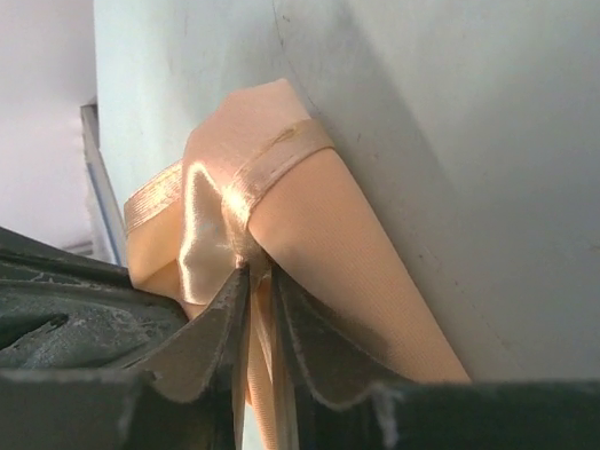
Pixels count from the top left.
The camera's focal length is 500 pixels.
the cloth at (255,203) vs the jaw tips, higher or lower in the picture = higher
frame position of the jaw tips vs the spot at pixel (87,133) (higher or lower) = lower
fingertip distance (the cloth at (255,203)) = 0.042 m
